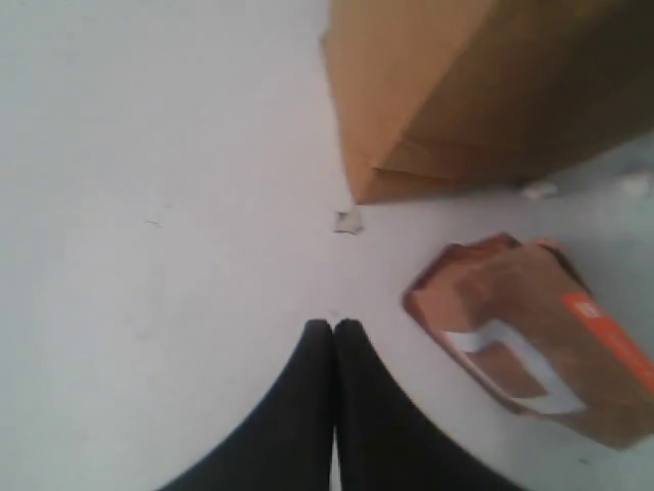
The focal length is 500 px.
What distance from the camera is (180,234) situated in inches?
14.44

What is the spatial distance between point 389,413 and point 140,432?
307 mm

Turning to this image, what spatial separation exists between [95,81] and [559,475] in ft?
1.456

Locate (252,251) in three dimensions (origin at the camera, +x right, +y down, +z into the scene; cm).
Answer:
(-5.3, 2.1, 36.8)

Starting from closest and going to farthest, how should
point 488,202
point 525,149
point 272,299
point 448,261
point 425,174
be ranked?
point 525,149 → point 425,174 → point 448,261 → point 272,299 → point 488,202

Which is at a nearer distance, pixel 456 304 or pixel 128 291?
pixel 456 304

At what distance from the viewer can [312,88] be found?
0.402 meters

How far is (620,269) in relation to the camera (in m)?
0.392

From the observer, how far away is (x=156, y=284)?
0.357 m

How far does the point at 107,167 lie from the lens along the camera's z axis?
37.5cm

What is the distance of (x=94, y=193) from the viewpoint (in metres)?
0.370

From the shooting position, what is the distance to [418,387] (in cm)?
35.6

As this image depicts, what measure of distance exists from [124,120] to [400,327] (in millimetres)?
259

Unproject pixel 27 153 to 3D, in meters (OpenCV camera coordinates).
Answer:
(-0.219, -0.051, 0.374)

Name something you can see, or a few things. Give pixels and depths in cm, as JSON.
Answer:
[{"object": "pouch", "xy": [536, 331], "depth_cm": 23.5}]

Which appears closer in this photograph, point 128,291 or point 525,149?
point 525,149

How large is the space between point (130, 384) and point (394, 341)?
0.602 feet

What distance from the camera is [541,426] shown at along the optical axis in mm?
358
